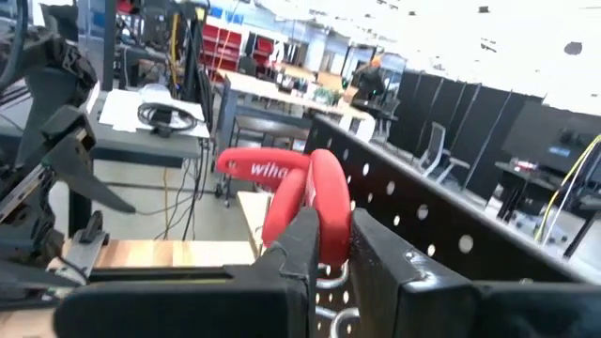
**Where along the depth axis is the surface at column 302, row 113, counting from the camera?**
3.13 meters

**Estimate the camera's range to the surface at column 405, row 85.**
4.49 meters

**depth check: the surface at column 30, row 153 vs the surface at column 139, row 257, which is farther**
the surface at column 139, row 257

**Of the surface at column 333, row 213 and the surface at column 528, row 194, which sits deeper in the scene?**
the surface at column 528, row 194

**If you measured straight from the surface at column 139, row 257 to the surface at column 418, row 115 with a ruler, what would you get?**
4.24 meters

